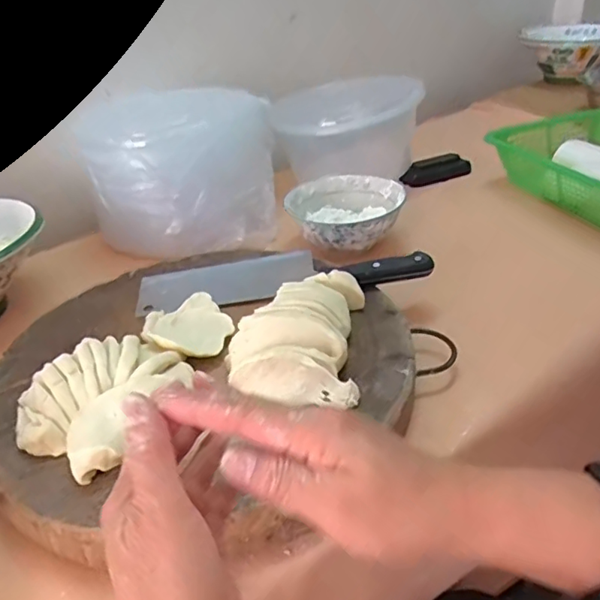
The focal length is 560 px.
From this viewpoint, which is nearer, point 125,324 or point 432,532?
point 432,532

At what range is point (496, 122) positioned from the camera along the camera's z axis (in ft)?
3.63

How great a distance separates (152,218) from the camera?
69.0 cm

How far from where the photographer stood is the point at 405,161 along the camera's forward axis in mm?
909

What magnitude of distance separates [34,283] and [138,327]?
23.8 cm

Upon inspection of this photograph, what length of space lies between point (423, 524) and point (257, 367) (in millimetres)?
218

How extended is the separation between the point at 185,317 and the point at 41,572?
0.23m

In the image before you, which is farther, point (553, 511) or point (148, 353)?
point (148, 353)

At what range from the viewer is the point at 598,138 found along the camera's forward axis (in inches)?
33.79

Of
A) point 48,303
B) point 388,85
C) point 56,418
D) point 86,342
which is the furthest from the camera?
point 388,85

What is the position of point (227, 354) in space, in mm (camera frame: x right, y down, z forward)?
(-60, 45, 460)

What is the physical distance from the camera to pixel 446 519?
232mm

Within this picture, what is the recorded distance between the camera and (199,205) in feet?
2.27

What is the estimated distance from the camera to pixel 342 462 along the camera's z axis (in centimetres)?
23.7

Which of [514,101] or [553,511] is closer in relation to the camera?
[553,511]

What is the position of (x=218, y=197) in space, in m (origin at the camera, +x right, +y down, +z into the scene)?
(-0.102, -0.129, 0.706)

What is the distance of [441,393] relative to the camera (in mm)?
470

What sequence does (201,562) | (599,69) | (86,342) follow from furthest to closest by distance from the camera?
(599,69), (86,342), (201,562)

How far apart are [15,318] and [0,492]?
0.35m

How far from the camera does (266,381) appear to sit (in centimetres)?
42.7

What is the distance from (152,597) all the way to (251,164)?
1.945 feet

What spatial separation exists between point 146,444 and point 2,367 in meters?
0.31

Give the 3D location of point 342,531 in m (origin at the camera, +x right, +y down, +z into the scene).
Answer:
(0.018, 0.096, 0.231)
